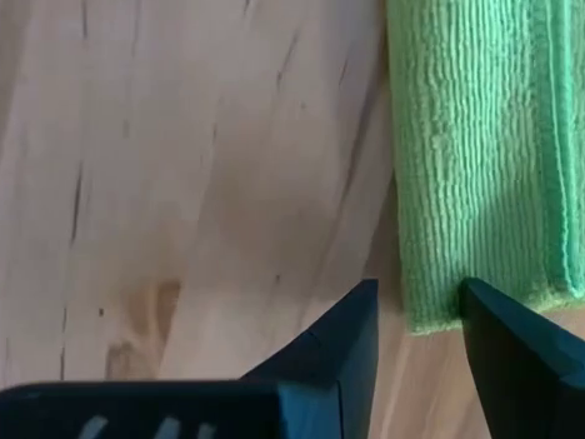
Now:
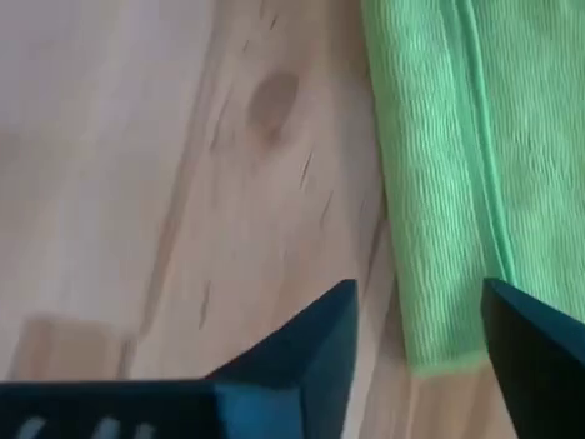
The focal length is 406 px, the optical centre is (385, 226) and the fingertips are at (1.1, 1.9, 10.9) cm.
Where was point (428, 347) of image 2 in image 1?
[430, 300]
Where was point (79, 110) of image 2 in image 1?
out of view
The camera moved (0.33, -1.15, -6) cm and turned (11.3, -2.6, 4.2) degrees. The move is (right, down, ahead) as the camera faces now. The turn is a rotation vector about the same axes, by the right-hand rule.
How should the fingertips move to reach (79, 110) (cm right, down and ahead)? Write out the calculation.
Match in image 1: out of view, so can't triangulate
Estimated depth ≈ 15.6 cm
Right of the camera = (x − centre x) × depth ÷ focal length = (79 − 385) × 15.6 ÷ 406 = -11.8 cm
Down from the camera = (y − centre y) × depth ÷ focal length = (110 − 226) × 15.6 ÷ 406 = -4.5 cm
Offset = (right, down, depth) − fingertips = (-11.8, -4.5, 15.6) − (1.1, 1.9, 10.9) = (-12.9, -6.4, 4.7) cm
If I closed now, would that point be between the fingertips? no
